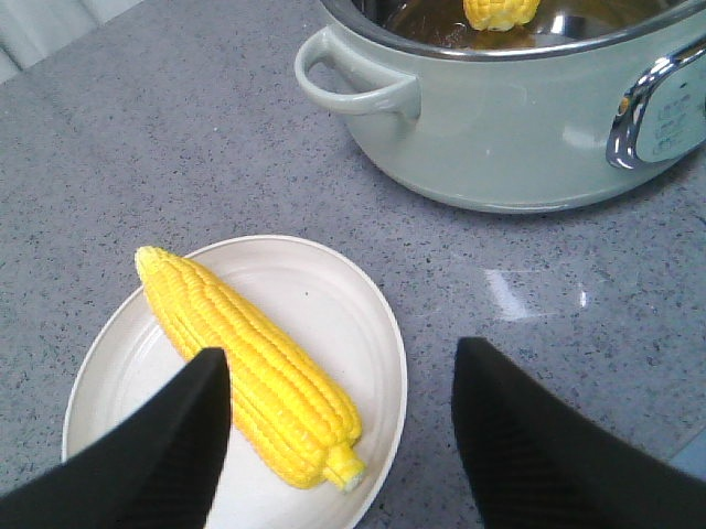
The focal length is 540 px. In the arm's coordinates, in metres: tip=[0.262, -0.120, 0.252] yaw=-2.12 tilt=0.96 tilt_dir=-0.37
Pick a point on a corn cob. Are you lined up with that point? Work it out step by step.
Corn cob: pixel (298, 418)
Spot straight below the gripper: (424, 493)
Error right in the picture ≈ -0.054 m
Error up in the picture ≈ 0.030 m
Picture right, in the arm's axes = (cos(yaw), sin(yaw)) = (cos(-2.12), sin(-2.12)) = (-0.522, -0.853)
Picture up, in the arm's axes = (-sin(yaw), cos(yaw)) = (0.853, -0.522)
Move = error right * picture right + error up * picture up = -0.054 * (-0.522, -0.853) + 0.030 * (0.853, -0.522) = (0.054, 0.030) m
Goal = tip + move = (0.262, -0.120) + (0.054, 0.030) = (0.316, -0.090) m
Distance to move = sqrt(0.054^2 + 0.030^2) = 0.062 m
Lined up (within 0.02 m)? 0.062 >= 0.02, so no
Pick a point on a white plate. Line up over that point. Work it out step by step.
White plate: pixel (307, 287)
Spot straight below the gripper: (424, 493)
Error right in the picture ≈ -0.062 m
Error up in the picture ≈ 0.121 m
Picture right, in the arm's axes = (cos(yaw), sin(yaw)) = (cos(-2.12), sin(-2.12)) = (-0.522, -0.853)
Picture up, in the arm's axes = (-sin(yaw), cos(yaw)) = (0.853, -0.522)
Move = error right * picture right + error up * picture up = -0.062 * (-0.522, -0.853) + 0.121 * (0.853, -0.522) = (0.136, -0.010) m
Goal = tip + move = (0.262, -0.120) + (0.136, -0.010) = (0.398, -0.130) m
Distance to move = sqrt(0.136^2 + (-0.010)^2) = 0.136 m
Lined up to begin with (within 0.02 m)? 0.136 >= 0.02, so no
